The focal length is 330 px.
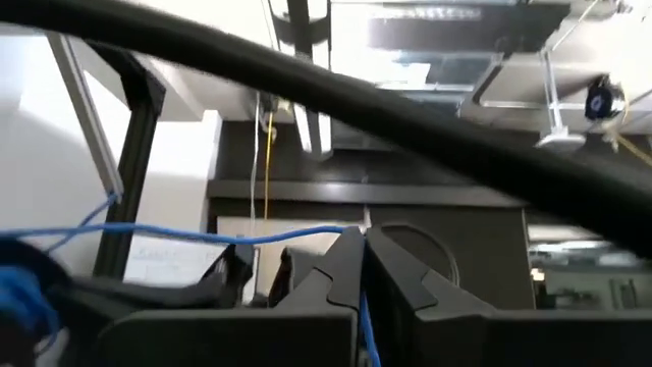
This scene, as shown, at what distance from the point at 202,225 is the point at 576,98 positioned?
3.837 m

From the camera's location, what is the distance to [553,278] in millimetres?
3356

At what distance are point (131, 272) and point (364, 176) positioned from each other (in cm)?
222.7

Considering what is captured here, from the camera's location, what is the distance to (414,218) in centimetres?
335.7

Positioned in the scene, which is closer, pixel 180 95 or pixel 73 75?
pixel 73 75

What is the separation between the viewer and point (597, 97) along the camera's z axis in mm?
2879

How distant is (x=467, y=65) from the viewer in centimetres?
203.9

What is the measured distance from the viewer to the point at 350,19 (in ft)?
5.610

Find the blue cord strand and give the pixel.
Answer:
(304,232)

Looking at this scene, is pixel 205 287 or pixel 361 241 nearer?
pixel 361 241

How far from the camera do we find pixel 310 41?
126.5 centimetres

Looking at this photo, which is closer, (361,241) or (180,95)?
(361,241)

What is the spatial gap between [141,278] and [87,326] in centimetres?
271.7

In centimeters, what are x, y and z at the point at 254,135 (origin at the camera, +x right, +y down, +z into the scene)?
(-87.3, -55.1, 367.7)

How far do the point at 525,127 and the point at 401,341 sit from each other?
13.148ft

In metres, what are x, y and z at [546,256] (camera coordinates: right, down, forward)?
(2.234, 0.751, 3.396)

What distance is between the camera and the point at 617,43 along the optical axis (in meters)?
2.462

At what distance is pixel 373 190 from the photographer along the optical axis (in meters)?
3.432
